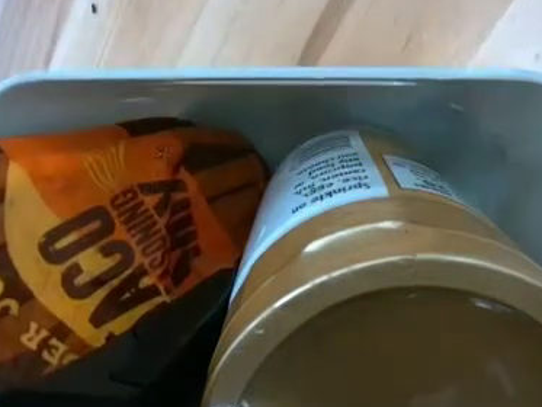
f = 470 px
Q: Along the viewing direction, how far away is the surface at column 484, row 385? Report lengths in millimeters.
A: 61 millimeters.
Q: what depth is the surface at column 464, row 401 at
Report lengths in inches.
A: 2.4 inches.
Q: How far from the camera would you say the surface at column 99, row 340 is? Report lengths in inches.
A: 4.0 inches.
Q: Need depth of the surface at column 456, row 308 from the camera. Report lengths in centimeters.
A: 5.9 centimeters.
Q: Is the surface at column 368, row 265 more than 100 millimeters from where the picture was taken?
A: No.
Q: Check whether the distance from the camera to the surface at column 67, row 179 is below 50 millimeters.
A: No.
